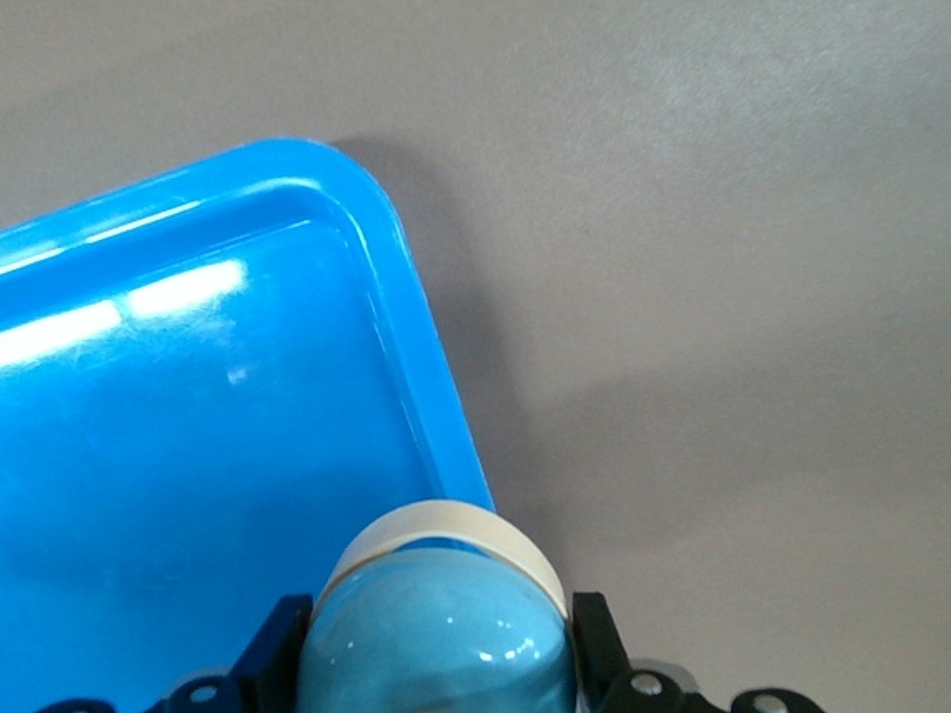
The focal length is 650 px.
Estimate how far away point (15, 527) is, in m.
0.261
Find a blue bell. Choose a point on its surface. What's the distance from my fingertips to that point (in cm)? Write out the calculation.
Where the fingertips would meet: pixel (441, 620), depth ≈ 16.4 cm
Blue bell: pixel (440, 652), depth ≈ 12.3 cm
Forward = object depth − fingertip depth = 12.3 − 16.4 = -4.1 cm
Right of the fingertips ≈ 0.3 cm
Down from the fingertips ≈ -0.9 cm
Straight-line distance = √(forward² + right² + down²) = √((-4.1)² + 0.3² + (-0.9)²) = 4.2 cm
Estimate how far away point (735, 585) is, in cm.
25.7
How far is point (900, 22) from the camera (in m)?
0.204
